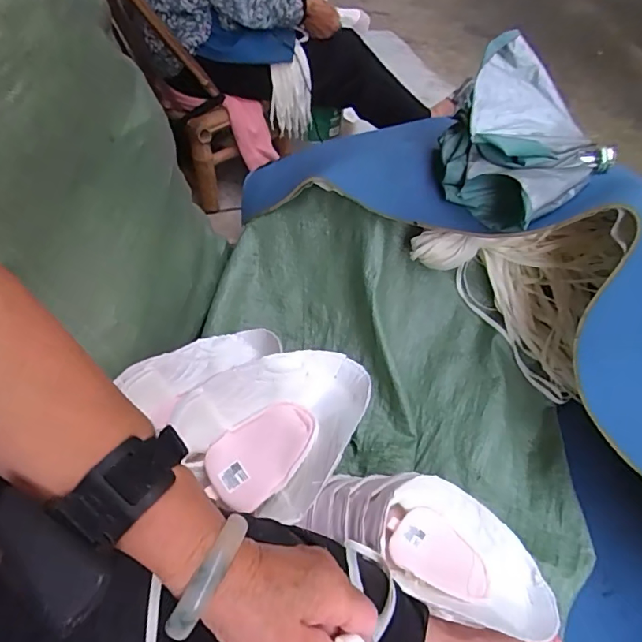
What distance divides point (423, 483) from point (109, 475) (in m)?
0.44

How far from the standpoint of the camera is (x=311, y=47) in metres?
1.25

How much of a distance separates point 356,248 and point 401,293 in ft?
0.39

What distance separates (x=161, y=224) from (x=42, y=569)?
0.48 metres

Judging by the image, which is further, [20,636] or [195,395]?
[195,395]

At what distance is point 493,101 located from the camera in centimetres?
71.1

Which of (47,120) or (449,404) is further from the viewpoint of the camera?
(449,404)

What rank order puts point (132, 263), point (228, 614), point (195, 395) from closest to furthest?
point (228, 614) → point (195, 395) → point (132, 263)

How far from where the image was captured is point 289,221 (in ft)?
2.92

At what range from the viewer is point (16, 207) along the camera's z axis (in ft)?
1.60

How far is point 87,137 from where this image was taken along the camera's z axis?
0.54 m

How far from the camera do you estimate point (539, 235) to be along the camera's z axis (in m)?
0.74

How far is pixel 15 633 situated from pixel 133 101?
0.61 metres

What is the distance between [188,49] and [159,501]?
3.399 feet

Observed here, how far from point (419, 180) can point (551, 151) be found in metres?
0.21

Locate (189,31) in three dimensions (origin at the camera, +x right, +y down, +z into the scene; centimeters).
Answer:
(-27.3, -60.2, 99.8)

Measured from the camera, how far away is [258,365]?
511 millimetres

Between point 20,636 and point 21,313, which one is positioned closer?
point 21,313

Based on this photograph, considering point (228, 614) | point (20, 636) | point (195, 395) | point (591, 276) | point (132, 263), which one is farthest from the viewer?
point (591, 276)

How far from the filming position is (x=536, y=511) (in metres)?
0.72

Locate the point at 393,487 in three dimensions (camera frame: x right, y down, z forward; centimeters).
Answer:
(8.5, 19.6, 56.7)

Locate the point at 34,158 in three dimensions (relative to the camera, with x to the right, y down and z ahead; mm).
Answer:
(-293, -166, 490)

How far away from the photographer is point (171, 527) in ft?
0.82
